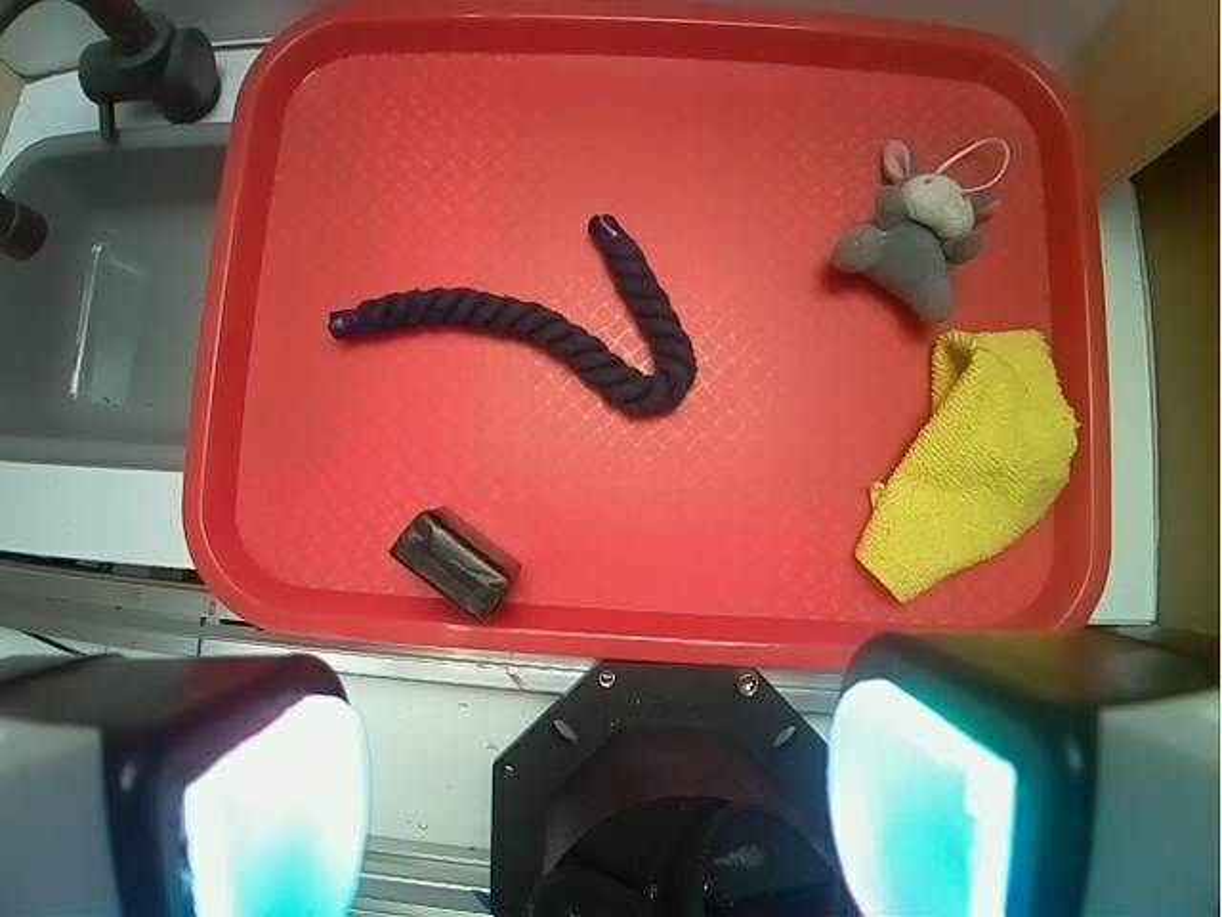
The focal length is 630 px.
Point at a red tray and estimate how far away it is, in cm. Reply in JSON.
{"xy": [285, 113], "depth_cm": 31.1}
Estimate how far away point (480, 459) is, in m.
0.29
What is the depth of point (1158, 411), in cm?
29.0
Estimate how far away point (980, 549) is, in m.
0.27
